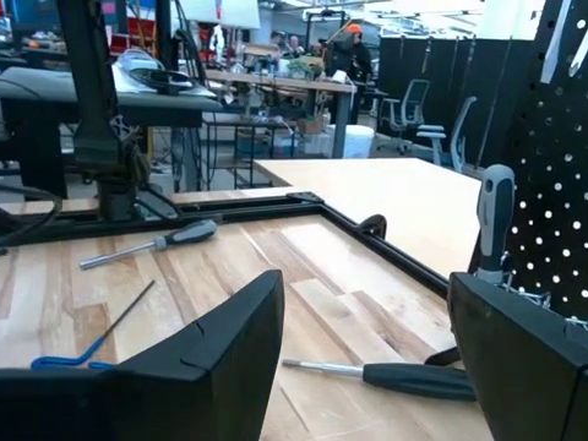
State the lateral offset of the black-handled screwdriver at (x=434, y=381) with respect to the gripper tips. [centimetres] Count right as positive. 8.4
Before grasping the handle at (x=496, y=194), should you move the gripper right? Reply YES or NO. YES
If the end effector travels 10 cm straight along where it's pointed, does it stop short of the handle at (x=496, y=194)? Reply YES or NO. YES
